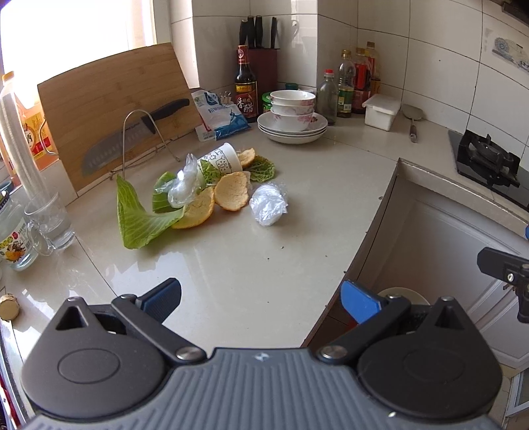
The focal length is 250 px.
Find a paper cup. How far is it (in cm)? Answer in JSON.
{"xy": [221, 160], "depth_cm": 42.2}
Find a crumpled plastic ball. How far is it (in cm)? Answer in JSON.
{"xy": [267, 205], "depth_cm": 34.8}
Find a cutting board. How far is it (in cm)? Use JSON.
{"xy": [112, 109], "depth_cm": 40.6}
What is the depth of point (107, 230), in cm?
37.8
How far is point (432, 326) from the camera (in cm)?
6.2
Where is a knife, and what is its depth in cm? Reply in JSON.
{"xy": [132, 135], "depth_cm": 44.5}
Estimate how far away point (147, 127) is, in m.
0.468
